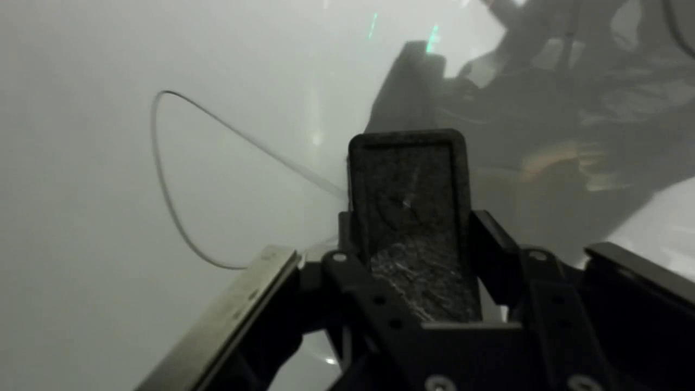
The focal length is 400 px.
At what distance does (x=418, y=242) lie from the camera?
15.5 centimetres
